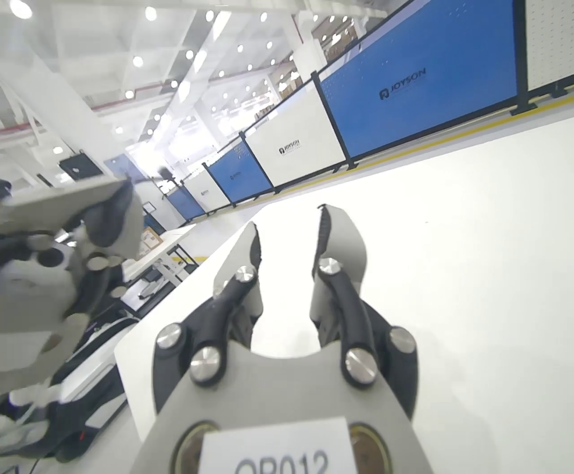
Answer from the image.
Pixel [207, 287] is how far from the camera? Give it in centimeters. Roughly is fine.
45 cm

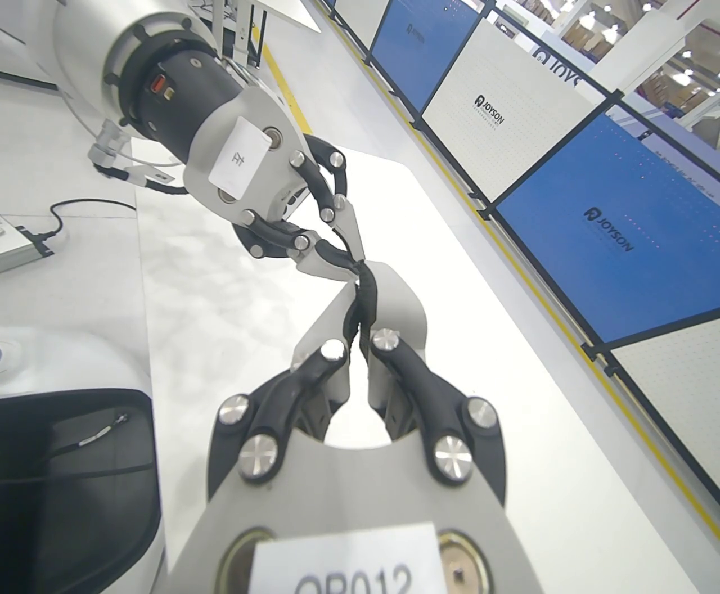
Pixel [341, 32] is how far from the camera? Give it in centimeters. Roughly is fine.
335 cm

